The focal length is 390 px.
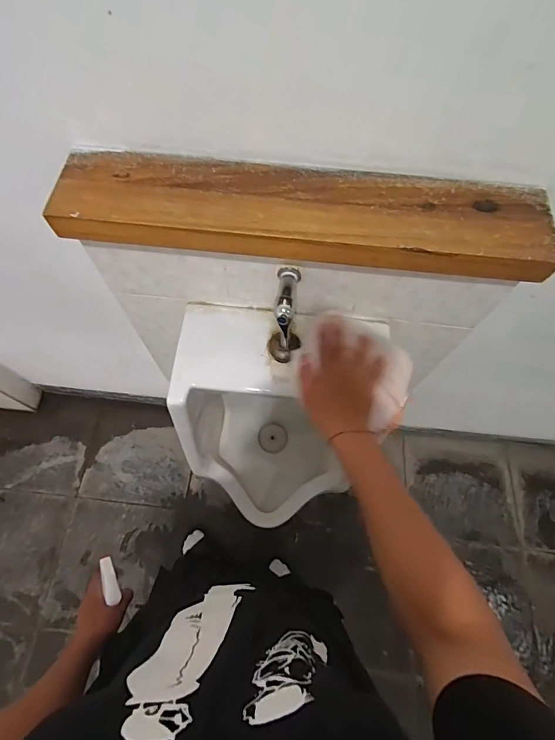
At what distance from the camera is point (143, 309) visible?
713mm

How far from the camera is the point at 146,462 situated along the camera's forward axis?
1.508m

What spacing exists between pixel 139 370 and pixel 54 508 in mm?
577

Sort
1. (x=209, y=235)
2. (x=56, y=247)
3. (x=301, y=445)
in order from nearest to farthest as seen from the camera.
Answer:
(x=209, y=235), (x=301, y=445), (x=56, y=247)

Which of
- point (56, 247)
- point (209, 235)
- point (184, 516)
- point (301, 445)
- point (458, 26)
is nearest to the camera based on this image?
point (209, 235)

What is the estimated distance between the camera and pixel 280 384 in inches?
22.99

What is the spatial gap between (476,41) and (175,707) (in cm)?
83.2

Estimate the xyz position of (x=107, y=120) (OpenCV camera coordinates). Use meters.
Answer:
(-0.210, -0.307, 0.457)

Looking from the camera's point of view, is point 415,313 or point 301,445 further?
point 301,445

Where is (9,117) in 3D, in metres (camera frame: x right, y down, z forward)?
(-0.651, -0.611, 0.893)

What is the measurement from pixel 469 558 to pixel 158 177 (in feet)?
5.011

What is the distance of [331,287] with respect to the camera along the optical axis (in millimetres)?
578

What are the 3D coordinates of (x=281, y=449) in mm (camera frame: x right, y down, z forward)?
(9, 204, 1020)

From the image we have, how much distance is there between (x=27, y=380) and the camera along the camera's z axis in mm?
1431

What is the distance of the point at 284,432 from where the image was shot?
1.033 metres

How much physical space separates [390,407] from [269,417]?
0.510 metres

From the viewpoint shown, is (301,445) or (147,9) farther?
(301,445)

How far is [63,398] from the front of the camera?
1558 millimetres

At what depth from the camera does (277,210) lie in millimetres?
448

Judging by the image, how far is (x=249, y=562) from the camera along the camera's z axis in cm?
136.0

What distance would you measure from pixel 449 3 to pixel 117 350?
1373 millimetres

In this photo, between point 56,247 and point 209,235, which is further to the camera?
point 56,247

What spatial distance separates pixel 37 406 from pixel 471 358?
5.307ft
